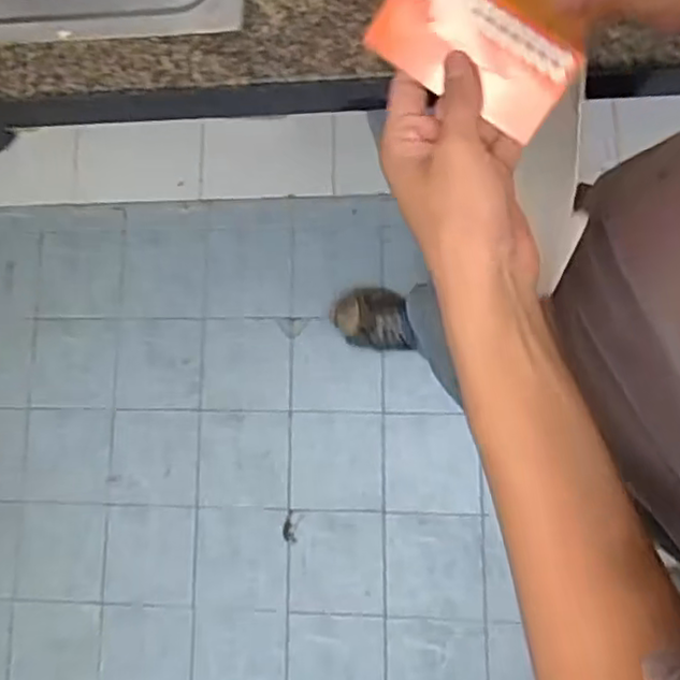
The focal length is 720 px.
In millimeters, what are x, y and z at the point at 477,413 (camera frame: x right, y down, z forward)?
(70, 32, 372)

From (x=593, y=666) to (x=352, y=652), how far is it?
1300 mm

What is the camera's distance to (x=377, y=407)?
5.099ft

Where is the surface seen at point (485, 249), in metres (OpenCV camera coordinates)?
(0.072, -0.048, 0.348)

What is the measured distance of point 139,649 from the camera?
5.327 ft

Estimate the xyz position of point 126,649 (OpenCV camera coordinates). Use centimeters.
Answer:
(-43.4, 60.8, 163.4)

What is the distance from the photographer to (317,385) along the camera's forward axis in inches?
62.28

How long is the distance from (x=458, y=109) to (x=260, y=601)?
1401mm

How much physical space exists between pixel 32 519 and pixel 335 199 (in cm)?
93.7

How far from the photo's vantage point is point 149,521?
1.624 m

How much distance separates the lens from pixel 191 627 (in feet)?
5.245

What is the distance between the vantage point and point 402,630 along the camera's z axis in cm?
154.9

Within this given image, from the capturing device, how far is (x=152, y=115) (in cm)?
84.3

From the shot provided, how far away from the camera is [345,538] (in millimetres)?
1575

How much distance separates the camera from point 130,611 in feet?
5.356

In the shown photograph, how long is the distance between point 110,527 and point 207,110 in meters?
1.091
